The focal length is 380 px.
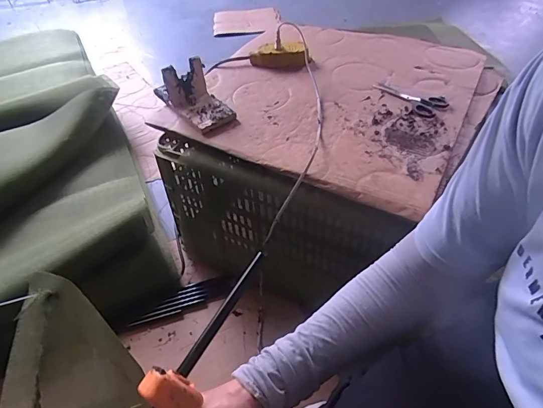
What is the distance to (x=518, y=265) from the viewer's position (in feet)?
1.00

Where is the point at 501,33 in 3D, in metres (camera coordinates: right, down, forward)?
(0.993, -0.735, 1.661)

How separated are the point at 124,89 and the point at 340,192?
116.0cm

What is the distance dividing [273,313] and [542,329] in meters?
0.60

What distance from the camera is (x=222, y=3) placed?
2032 mm

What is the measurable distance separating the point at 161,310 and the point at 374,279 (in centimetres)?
56.5

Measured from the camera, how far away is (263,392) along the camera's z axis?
1.172ft

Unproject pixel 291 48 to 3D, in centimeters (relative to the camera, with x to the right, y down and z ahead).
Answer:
(4.4, -34.8, 86.2)

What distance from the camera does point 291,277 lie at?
2.720 feet

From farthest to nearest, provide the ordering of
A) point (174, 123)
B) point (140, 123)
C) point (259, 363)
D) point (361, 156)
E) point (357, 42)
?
point (140, 123) → point (357, 42) → point (174, 123) → point (361, 156) → point (259, 363)

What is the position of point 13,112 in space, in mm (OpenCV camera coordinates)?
(-824, -293, 1228)

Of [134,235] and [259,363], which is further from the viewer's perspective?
[134,235]

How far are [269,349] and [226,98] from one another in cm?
55.6

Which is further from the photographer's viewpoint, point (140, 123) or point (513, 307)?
point (140, 123)

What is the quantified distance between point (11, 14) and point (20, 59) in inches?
28.53

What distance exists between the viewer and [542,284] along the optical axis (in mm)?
273

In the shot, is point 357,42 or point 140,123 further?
point 140,123

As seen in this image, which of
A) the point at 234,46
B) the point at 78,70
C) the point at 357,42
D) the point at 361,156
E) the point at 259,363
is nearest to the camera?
the point at 259,363

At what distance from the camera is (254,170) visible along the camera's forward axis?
0.69 m

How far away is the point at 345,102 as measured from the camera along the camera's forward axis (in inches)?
30.11

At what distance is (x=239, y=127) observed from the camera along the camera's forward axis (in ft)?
2.41

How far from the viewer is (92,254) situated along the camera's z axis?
32.88 inches

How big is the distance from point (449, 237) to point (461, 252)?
0.02 m
